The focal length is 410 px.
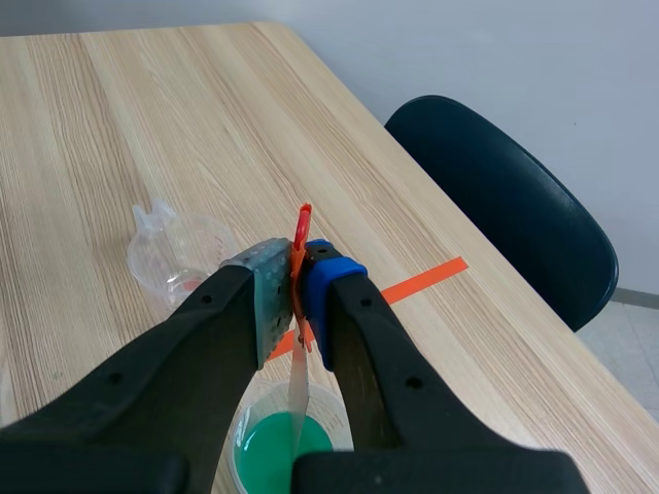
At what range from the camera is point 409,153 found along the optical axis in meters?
0.670

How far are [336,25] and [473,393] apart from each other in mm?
755

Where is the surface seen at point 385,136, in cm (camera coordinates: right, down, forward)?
(8.2, -18.1, 66.8)

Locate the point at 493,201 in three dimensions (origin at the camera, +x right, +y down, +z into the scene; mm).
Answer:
(233, -65, 594)

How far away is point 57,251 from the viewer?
42.9 cm

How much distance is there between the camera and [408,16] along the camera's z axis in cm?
81.3

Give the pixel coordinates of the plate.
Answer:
(300, 395)

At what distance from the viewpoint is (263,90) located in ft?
2.236

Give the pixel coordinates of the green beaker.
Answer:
(273, 453)

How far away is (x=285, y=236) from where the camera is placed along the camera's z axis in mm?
502

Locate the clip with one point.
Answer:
(301, 220)

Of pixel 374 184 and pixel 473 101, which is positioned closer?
pixel 374 184

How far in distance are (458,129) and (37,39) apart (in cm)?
69.2

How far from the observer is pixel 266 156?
0.582 metres

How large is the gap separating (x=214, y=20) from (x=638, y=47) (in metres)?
0.879

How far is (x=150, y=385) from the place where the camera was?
6.3cm

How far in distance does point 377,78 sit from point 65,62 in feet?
1.976

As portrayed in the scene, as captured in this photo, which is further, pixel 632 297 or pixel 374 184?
pixel 632 297

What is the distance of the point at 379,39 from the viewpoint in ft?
2.789

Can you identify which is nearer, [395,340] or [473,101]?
[395,340]
